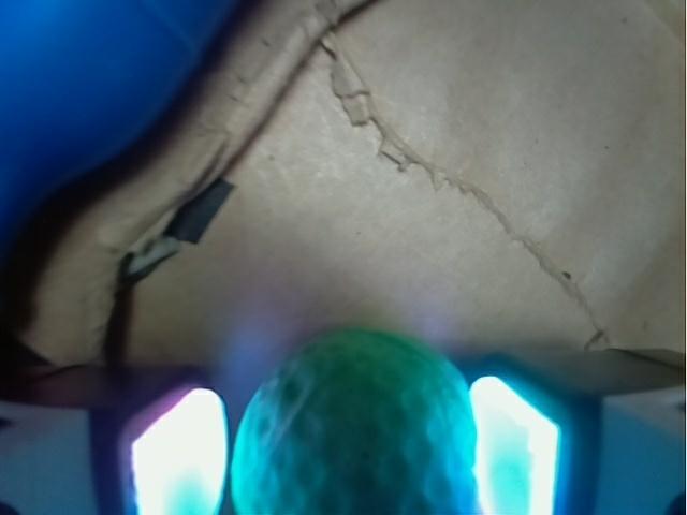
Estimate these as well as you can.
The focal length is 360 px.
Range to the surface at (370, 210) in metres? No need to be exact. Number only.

0.07

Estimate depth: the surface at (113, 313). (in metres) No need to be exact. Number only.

0.07

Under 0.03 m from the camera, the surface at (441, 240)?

no

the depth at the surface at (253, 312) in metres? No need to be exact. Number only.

0.07

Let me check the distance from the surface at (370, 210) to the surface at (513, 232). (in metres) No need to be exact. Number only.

0.03

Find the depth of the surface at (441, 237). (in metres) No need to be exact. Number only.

0.07

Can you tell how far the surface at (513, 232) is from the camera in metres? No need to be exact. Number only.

0.07

